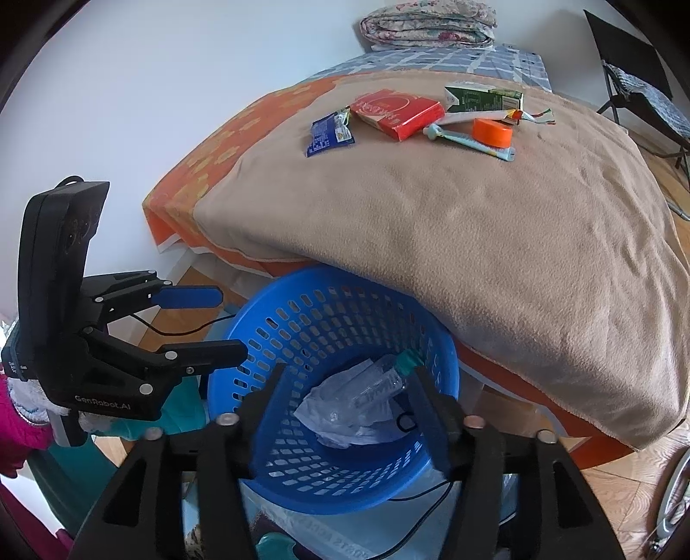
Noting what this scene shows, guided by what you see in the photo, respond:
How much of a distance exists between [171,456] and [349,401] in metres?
0.352

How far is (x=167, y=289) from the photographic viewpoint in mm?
172

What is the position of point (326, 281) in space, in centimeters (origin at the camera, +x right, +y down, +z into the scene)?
(-2.2, -2.0, 31.2)

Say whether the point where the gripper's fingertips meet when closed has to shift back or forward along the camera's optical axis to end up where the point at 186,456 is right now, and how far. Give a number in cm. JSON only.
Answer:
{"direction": "back", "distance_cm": 6.7}

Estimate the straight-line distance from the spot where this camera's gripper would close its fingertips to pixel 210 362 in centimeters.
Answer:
7.8

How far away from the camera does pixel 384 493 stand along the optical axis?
0.164 meters

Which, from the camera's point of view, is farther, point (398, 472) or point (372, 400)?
point (372, 400)

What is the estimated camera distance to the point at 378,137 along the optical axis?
28.9 cm

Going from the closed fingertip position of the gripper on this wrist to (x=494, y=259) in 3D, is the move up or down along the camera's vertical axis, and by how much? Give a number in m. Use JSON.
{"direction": "up", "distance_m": 0.066}

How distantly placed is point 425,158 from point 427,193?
5.9cm

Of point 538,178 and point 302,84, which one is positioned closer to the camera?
point 538,178

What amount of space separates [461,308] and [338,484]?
22.7 cm

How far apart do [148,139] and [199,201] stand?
0.536 metres

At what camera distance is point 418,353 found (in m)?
0.312

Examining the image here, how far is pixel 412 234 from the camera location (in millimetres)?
203

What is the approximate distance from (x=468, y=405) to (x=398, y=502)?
204mm

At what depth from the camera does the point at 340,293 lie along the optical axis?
32.7cm

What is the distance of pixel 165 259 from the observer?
0.771 m

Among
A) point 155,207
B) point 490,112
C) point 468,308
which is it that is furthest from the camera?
point 155,207

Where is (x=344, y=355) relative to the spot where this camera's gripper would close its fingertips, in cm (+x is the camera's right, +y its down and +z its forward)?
(-0.3, 6.3, 33.1)

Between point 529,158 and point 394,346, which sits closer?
point 529,158

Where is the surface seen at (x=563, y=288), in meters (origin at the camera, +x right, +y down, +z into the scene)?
(0.160, -0.008, 0.146)

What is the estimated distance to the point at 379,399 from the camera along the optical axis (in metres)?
0.380

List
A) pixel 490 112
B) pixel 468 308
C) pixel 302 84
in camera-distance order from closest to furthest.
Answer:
1. pixel 468 308
2. pixel 490 112
3. pixel 302 84

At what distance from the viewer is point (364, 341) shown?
0.430 metres

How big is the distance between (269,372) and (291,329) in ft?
0.225

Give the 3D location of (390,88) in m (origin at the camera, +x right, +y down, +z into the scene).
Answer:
(0.087, -0.405, 0.387)
